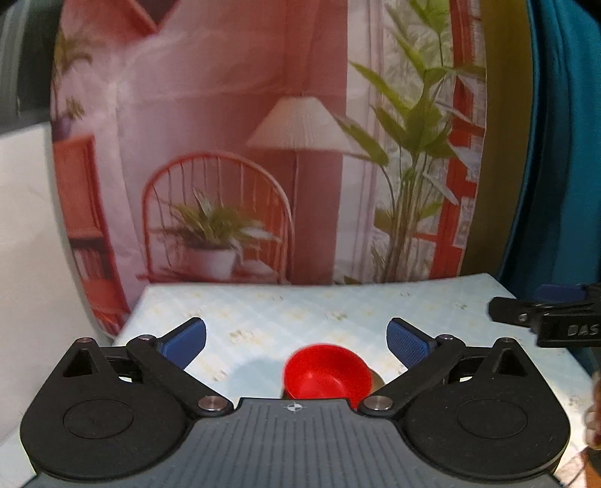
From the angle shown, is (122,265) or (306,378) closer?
(306,378)

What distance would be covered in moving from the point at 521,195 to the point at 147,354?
40.85 inches

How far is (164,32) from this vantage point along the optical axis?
514mm

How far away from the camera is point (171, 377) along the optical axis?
0.229 ft

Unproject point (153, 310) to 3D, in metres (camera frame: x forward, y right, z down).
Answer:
(0.549, -0.305, 0.123)

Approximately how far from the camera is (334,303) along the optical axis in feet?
2.046

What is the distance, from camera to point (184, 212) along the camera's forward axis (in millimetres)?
698

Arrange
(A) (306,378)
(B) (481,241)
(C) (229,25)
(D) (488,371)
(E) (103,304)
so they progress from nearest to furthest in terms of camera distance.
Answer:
(D) (488,371), (A) (306,378), (C) (229,25), (B) (481,241), (E) (103,304)

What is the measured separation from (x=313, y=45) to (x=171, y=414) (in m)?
0.733

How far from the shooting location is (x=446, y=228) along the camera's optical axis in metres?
0.696

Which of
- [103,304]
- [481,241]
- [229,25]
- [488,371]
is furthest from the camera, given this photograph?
[103,304]

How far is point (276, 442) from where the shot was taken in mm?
48

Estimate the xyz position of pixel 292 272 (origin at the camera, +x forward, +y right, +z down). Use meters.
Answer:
(0.755, -0.003, 0.051)

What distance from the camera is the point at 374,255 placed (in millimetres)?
732

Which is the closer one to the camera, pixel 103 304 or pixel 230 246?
pixel 230 246

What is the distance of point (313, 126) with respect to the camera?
0.618 metres

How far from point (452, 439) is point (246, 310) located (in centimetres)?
55.8

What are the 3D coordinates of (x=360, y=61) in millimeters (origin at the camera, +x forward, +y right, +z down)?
(552, 161, -468)

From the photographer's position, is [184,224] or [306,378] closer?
[306,378]

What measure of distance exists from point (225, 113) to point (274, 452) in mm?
698

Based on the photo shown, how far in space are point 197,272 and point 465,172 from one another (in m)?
0.798

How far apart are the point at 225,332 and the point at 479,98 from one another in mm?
860

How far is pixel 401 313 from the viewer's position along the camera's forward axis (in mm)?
580
